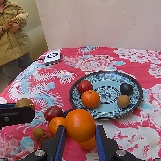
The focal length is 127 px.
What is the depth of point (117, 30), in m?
0.404
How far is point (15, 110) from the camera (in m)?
0.118
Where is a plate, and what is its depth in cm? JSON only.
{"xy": [137, 102], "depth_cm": 21.6}
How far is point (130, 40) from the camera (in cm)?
41.1
